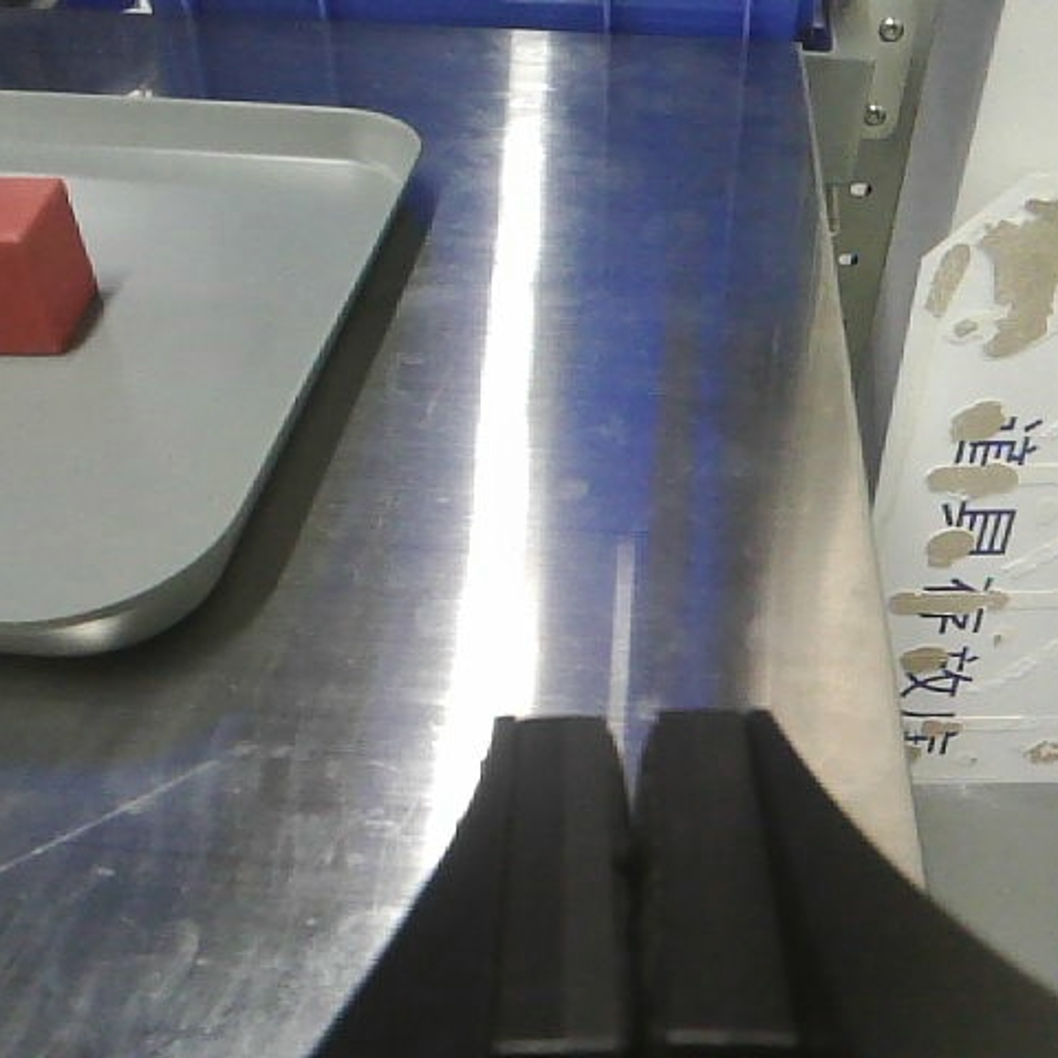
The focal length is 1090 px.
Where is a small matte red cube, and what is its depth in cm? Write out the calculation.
Pixel: (7, 265)
Opposite edges: (12, 177), (12, 355)
Size in pixels = 355 - 177 = 178 px
Physical size: about 4.8 cm
Depth = focal length * physical size / size in pixels = 1090 * 4.8 / 178 = 29.4 cm
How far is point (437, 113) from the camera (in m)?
0.450
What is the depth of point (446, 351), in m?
0.318
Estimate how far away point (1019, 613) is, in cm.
102.7
